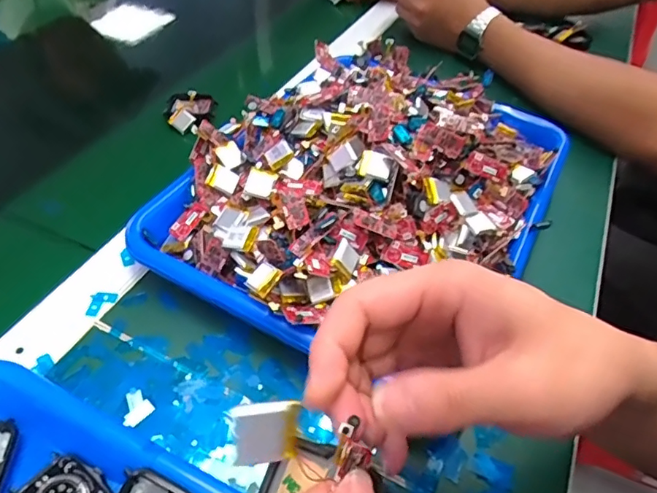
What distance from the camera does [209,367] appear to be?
321 mm

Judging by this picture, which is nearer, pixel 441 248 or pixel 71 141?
pixel 441 248

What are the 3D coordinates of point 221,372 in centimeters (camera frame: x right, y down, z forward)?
(-6.6, 7.8, 31.9)

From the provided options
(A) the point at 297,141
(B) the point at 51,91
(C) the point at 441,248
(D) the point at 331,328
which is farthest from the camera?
(B) the point at 51,91

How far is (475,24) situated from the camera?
1.937 feet

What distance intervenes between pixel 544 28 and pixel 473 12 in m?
0.136

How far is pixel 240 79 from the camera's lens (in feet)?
4.525

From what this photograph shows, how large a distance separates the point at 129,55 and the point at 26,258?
1088mm

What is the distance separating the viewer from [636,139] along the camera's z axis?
1.560 feet

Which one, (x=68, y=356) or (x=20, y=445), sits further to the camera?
(x=68, y=356)

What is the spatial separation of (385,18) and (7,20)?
2.845ft

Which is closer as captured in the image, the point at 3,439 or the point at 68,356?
the point at 3,439

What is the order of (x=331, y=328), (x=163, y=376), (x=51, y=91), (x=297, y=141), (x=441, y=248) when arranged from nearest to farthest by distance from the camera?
(x=331, y=328)
(x=163, y=376)
(x=441, y=248)
(x=297, y=141)
(x=51, y=91)

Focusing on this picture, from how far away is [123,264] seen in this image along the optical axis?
36.7cm

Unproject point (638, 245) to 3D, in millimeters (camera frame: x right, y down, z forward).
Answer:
(417, -1, 696)

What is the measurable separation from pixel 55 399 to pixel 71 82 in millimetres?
1069

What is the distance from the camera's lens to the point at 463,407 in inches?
7.03

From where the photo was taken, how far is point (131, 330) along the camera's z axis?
0.333 meters

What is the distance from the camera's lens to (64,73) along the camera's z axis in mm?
1139

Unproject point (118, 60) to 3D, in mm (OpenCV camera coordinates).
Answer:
(-466, -413, 1148)

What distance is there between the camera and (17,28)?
1094 millimetres

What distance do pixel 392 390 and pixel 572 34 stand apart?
0.638 meters

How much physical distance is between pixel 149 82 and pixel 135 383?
994 millimetres
